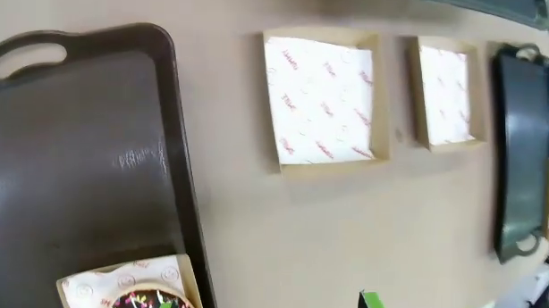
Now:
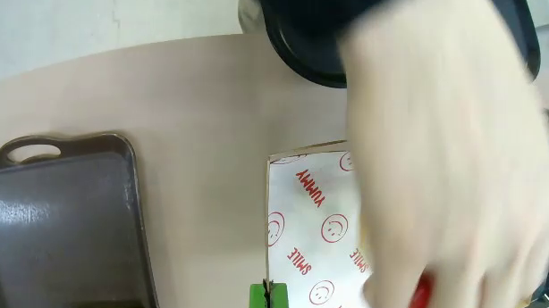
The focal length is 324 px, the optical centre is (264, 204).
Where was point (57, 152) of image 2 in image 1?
[61, 55]
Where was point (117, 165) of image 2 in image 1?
[145, 69]
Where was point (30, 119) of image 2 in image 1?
[25, 25]
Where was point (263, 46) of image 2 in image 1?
out of view
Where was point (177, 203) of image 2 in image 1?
[220, 113]
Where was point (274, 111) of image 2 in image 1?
[321, 16]
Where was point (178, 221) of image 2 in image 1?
[221, 135]
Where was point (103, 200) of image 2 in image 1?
[123, 113]
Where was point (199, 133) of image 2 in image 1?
[245, 33]
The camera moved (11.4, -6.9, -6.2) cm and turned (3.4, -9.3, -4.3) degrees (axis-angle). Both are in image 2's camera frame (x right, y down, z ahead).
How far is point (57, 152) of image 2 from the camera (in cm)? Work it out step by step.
Same point in image 1: (61, 55)
Lens distortion: too large to triangulate
Depth ≈ 33.5 cm
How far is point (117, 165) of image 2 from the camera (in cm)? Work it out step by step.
Same point in image 1: (145, 69)
Lens distortion: too large to triangulate
Depth ≈ 35.0 cm
